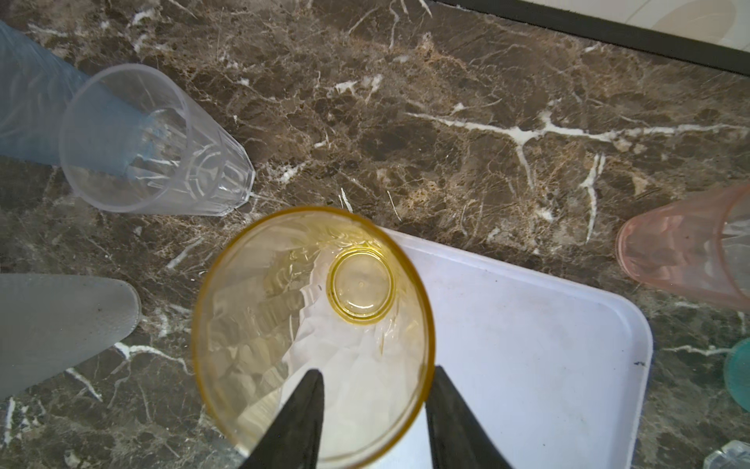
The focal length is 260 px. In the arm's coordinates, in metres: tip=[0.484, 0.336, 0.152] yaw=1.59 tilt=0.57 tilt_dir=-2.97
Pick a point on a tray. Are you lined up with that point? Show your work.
Tray: at (527, 345)
Spot straight below the gripper: (386, 312)
Error right in the picture ≈ 0.115 m
Error up in the picture ≈ -0.024 m
Picture right, in the arm's axes = (cos(yaw), sin(yaw)) = (cos(1.59), sin(1.59)) = (-0.019, 1.000)
Picture up, in the arm's axes = (-sin(yaw), cos(yaw)) = (-1.000, -0.019)
Move = error right × picture right + error up × picture up = 0.115 × (-0.019, 1.000) + (-0.024) × (-1.000, -0.019) = (0.022, 0.115) m
Target = tip + move = (0.484, 0.336) + (0.022, 0.115) = (0.506, 0.451) m
Length of the move = √(0.022² + 0.115²) = 0.117 m
Lined up (within 0.02 m)? 0.117 ≥ 0.02, so no
